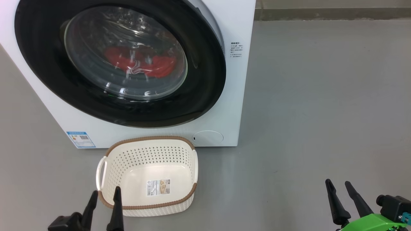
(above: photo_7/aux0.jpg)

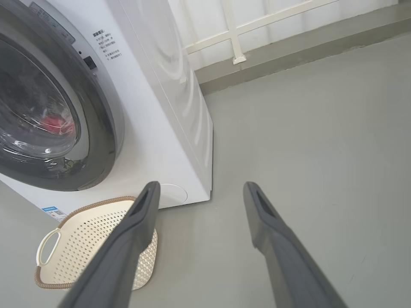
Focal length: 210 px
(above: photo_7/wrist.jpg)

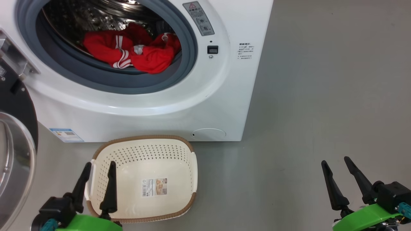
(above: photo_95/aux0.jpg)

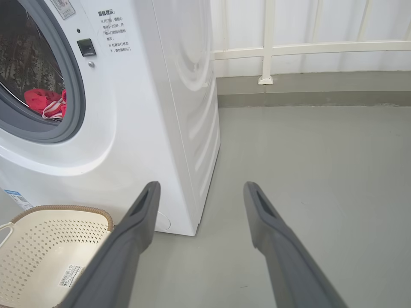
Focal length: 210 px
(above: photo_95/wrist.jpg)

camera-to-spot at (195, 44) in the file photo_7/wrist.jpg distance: 1.07 meters.
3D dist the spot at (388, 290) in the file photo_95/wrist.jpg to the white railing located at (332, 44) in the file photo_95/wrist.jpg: 0.92 meters.
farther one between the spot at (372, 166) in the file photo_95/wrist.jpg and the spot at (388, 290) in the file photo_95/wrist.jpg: The spot at (372, 166) in the file photo_95/wrist.jpg.
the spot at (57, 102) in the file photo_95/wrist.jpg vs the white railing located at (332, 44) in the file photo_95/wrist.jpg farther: The white railing located at (332, 44) in the file photo_95/wrist.jpg.
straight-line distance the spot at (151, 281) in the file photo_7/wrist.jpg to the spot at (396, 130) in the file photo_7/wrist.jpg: 0.76 meters.
